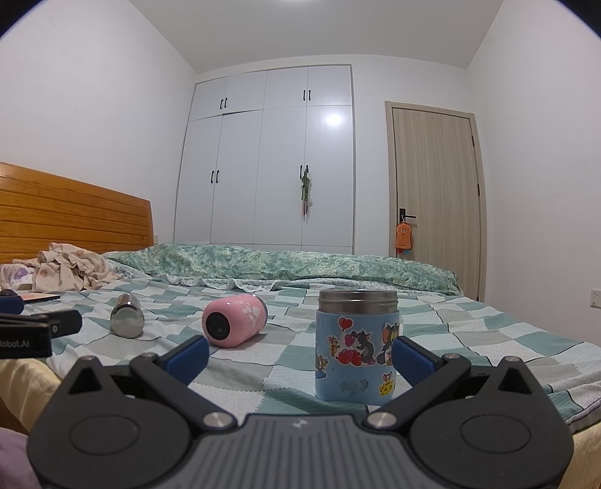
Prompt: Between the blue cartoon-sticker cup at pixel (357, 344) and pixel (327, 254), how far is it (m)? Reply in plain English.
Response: I'd say 1.05 m.

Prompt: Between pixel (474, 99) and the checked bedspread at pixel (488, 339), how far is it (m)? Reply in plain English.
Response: I'd say 2.92 m.

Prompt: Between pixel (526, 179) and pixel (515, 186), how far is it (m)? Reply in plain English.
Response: I'd say 0.18 m.

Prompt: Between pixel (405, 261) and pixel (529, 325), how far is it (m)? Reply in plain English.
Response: I'd say 0.84 m.

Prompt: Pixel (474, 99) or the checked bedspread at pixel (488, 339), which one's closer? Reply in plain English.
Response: The checked bedspread at pixel (488, 339) is closer to the camera.

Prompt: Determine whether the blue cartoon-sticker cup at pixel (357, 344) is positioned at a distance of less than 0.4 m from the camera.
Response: yes

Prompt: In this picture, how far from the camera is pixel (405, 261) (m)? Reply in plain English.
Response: 1.27 m.

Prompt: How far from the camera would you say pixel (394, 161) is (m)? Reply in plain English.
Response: 2.27 m from the camera.

